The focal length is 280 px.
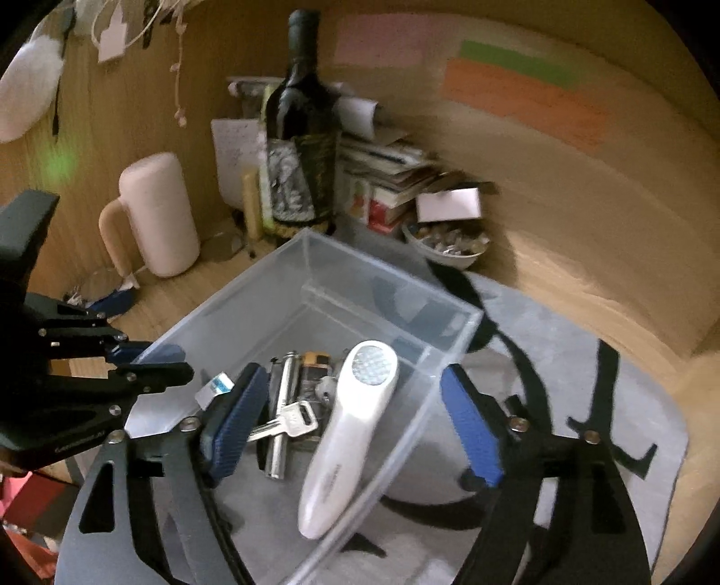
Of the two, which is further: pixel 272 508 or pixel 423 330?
pixel 423 330

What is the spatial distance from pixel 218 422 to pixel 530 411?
0.822ft

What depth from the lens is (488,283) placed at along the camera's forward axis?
303 millimetres

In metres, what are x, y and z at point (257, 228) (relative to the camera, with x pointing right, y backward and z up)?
(-0.134, -0.365, 0.099)

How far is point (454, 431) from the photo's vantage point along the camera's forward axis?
0.193m

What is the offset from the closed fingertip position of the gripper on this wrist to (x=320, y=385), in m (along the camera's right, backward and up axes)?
(-0.025, -0.068, -0.027)

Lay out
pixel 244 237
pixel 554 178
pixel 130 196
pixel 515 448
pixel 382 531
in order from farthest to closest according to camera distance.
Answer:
pixel 244 237 → pixel 554 178 → pixel 130 196 → pixel 382 531 → pixel 515 448

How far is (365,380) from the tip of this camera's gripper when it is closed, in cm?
5.8

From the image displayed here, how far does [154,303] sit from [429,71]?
45.5 centimetres

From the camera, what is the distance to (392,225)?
0.321 metres

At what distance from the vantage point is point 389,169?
0.851 ft

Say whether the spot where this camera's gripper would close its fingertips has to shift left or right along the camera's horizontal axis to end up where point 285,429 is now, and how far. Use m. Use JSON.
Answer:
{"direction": "left", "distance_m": 0.047}

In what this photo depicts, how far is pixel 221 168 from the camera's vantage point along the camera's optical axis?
13.81 inches

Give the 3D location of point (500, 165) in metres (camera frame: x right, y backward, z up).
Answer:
(0.185, -0.284, 0.168)

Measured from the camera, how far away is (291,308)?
26.9 centimetres

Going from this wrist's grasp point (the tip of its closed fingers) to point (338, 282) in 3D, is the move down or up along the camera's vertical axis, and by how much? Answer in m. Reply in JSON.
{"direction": "up", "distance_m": 0.052}

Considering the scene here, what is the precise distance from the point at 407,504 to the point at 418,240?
26.3 cm

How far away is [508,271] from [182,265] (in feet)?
1.462

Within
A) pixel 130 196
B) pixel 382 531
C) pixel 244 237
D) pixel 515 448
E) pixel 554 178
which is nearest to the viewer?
pixel 515 448

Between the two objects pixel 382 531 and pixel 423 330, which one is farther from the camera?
pixel 423 330

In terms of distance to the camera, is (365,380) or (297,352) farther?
(297,352)

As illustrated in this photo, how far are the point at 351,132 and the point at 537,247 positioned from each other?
278 mm

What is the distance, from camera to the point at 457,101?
265 millimetres

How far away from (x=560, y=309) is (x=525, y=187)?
18.2cm

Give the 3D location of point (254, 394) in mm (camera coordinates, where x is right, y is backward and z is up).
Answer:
(-38, -98, -37)

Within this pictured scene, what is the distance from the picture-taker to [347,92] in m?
0.227

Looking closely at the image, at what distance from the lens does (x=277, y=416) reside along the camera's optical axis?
0.587 ft
